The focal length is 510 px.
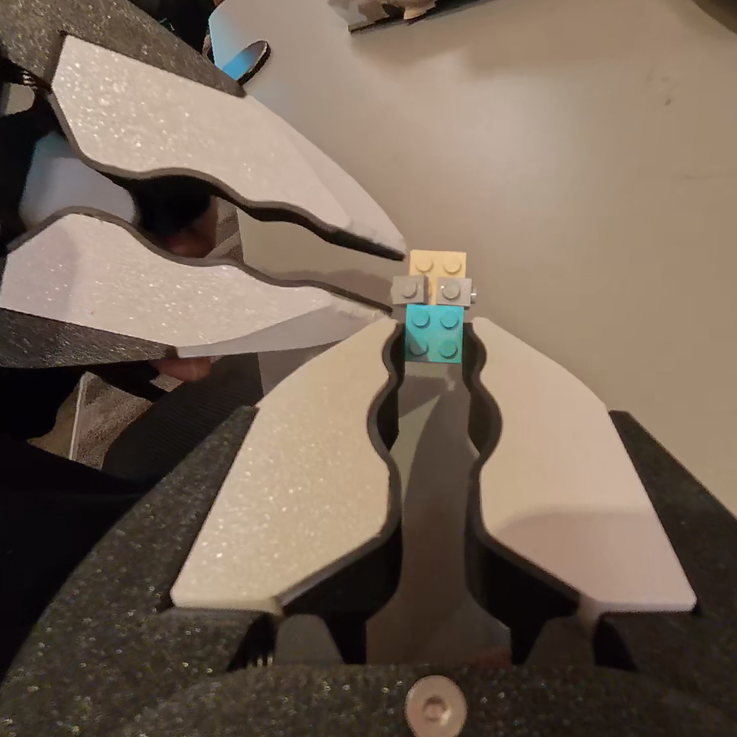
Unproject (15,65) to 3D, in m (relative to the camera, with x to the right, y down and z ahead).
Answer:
(-0.080, -0.071, 0.130)

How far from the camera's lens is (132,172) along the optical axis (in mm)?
131

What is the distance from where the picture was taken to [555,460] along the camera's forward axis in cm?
8.1

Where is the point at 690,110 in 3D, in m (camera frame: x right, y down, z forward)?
(0.131, -0.105, 0.186)

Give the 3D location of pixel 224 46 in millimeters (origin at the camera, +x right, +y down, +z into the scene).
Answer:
(-150, -355, 574)

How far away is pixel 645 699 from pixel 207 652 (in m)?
0.047

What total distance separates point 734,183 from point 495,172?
0.104 m

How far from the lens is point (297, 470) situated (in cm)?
8.4

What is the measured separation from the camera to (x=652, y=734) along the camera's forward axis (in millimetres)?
46

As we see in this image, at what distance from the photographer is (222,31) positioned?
608 mm

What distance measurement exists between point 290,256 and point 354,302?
173 millimetres

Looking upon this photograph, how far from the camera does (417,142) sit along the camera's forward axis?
0.934ft

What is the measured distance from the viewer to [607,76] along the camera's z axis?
22.1cm

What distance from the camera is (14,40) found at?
0.416 feet

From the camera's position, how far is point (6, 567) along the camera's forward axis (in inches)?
9.00
